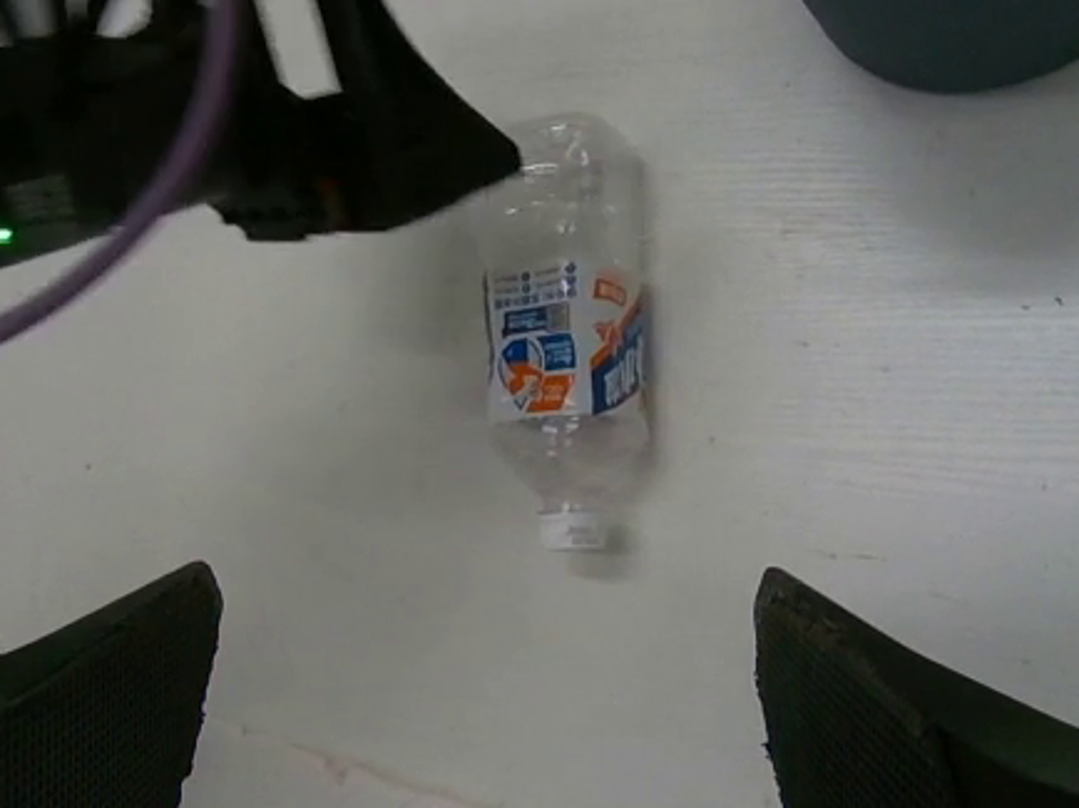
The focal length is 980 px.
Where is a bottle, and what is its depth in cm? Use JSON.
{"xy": [560, 229], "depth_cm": 43.9}
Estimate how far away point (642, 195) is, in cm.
47.8
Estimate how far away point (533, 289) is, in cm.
43.3
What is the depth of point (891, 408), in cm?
41.6
